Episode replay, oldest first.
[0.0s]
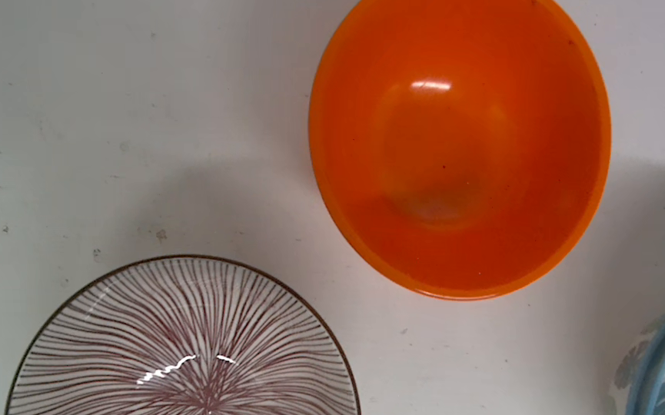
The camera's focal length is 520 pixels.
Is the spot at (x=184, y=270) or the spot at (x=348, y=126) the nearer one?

the spot at (x=184, y=270)

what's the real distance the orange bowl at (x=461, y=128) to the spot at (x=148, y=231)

14.3 centimeters

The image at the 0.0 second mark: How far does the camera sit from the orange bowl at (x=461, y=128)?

23.3 centimeters

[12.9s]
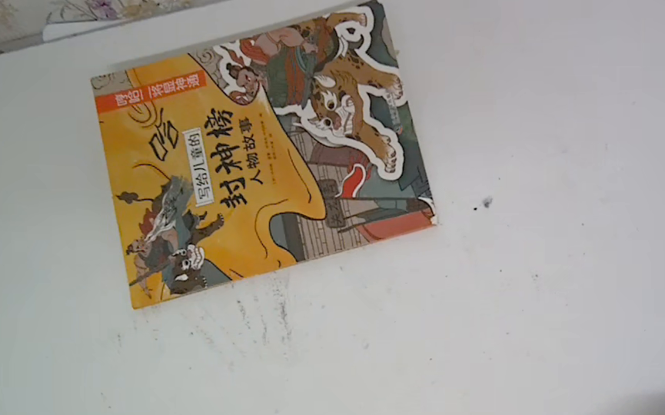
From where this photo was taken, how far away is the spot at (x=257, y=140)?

40.0 centimeters

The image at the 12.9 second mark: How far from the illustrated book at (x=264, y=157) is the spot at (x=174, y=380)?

16.4 centimeters

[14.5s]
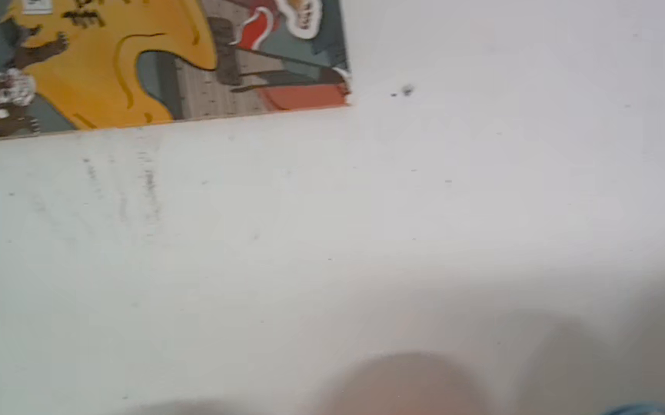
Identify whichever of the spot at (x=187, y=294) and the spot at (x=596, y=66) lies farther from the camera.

the spot at (x=596, y=66)

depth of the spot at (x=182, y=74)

30.4 centimeters

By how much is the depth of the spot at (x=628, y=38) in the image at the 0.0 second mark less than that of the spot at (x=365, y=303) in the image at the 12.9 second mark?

9.7 centimeters

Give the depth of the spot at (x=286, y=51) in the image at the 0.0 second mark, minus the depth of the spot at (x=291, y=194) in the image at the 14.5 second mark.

-6.6 centimeters

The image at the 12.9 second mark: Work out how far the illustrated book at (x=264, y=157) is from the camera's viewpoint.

39.5 centimeters

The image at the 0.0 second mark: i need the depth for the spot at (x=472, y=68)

22.2 centimeters

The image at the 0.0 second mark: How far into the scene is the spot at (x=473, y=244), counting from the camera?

21.4 centimeters

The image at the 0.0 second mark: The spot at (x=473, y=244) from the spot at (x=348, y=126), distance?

6.9 centimeters

